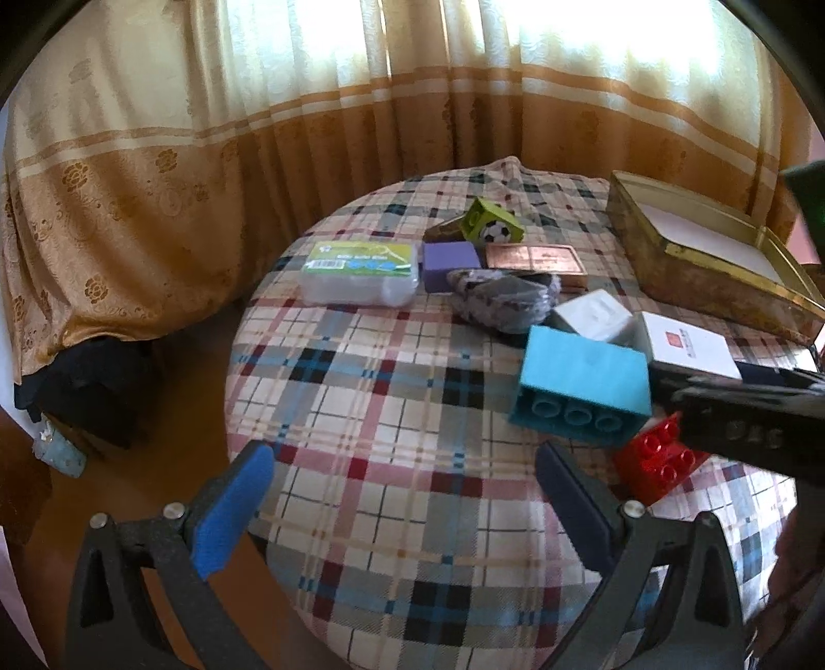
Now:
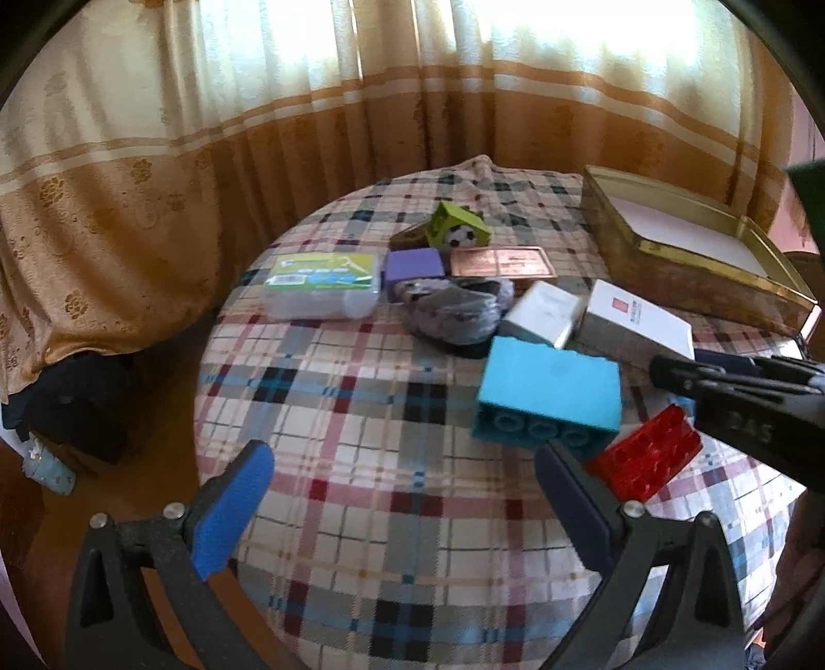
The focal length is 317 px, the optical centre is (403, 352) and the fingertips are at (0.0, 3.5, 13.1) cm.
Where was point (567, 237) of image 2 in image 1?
[595, 239]
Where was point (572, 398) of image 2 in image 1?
[605, 384]
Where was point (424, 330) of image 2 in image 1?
[478, 317]
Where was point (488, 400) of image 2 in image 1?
[530, 384]
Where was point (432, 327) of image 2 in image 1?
[486, 315]
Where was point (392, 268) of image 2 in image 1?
[429, 259]
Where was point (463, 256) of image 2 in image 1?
[498, 251]
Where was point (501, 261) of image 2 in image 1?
[535, 257]
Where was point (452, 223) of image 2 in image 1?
[489, 218]
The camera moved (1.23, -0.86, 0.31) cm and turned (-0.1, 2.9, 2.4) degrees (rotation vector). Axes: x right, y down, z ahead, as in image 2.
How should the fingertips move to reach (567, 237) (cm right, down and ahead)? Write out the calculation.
Match in image 1: (595, 239)
Lens distortion: too large to triangulate
Depth by eye ≈ 26.1 cm
Right of the camera ≈ 15.9 cm
Down from the camera ≈ -11.2 cm
Offset = (right, down, depth) − fingertips = (15.9, -11.2, 26.1) − (0.0, 3.5, 13.1) = (15.9, -14.7, 13.0) cm
Is that point where the fingertips would close? no
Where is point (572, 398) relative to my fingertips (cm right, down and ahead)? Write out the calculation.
Match in image 1: (605, 384)
Lens distortion: noticeable, but triangulation still works here
Without the rotation = (605, 384) rotated by (0.1, -2.9, -2.4) degrees = (584, 375)
Parallax in y = 375 − 398 = -23 px
Pixels from centre = 375 − 352 = 23 px
Depth = (focal length × move down − pixels from centre × move ahead) ÷ parallax = (317 × (-0.86) − 23 × 0.31) ÷ (-23) = (-272.62 − 7.13) ÷ (-23) = -279.75 ÷ (-23) = 12.2 cm
Right of the camera ≈ 7.3 cm
Down from the camera ≈ 2.0 cm
Offset = (right, down, depth) − fingertips = (7.3, 2.0, 12.2) − (0.0, 3.5, 13.1) = (7.3, -1.5, -0.9) cm
Is that point where the fingertips would close? no
